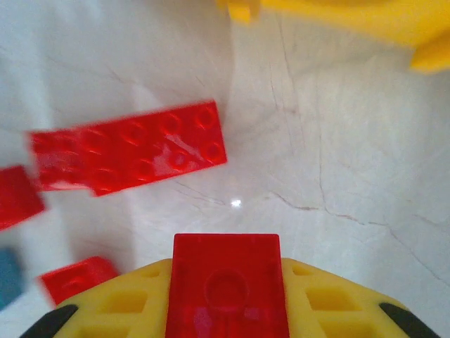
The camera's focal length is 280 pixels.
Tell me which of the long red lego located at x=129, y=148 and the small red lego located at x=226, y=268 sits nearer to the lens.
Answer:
Looks like the small red lego.
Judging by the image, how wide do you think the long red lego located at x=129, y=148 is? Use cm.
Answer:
Something like 3 cm.
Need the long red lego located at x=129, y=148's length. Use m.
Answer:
Roughly 0.09 m at its longest.
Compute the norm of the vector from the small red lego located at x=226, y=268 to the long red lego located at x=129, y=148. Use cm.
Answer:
Approximately 7 cm.
